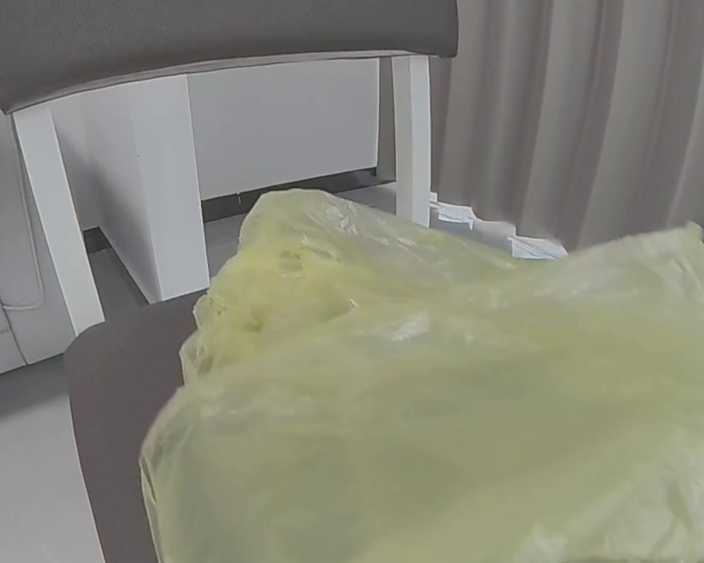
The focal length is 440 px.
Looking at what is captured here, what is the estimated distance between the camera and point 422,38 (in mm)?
374

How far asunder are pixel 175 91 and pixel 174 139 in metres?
0.093

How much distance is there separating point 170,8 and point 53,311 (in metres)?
0.649

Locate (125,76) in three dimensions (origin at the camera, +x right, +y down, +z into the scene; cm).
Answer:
(-14.0, -14.2, 25.9)

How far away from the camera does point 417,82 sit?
1.443ft

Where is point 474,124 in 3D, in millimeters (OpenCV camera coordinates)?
(468, -585, 1677)

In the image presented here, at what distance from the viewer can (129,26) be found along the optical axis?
9.63 inches

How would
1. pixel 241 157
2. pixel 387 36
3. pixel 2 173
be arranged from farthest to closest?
pixel 241 157 > pixel 2 173 > pixel 387 36

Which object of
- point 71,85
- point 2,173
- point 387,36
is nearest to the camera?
point 71,85

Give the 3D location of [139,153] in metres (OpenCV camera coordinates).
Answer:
(-0.384, -0.255, 0.767)

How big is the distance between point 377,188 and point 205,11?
1863 mm

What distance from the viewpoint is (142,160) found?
77.4cm

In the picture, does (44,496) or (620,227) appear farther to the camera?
(620,227)

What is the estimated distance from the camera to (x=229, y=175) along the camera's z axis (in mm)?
1672

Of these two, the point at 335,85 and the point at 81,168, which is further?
the point at 335,85

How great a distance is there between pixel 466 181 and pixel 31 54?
1.713m

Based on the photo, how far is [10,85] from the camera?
219 mm

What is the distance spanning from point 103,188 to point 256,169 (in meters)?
0.704

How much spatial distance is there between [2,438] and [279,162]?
1.429 meters

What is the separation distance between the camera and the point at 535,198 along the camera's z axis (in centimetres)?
154.5

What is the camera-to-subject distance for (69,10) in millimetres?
220

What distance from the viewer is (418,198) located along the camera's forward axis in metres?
0.489

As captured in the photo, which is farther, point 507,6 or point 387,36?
point 507,6
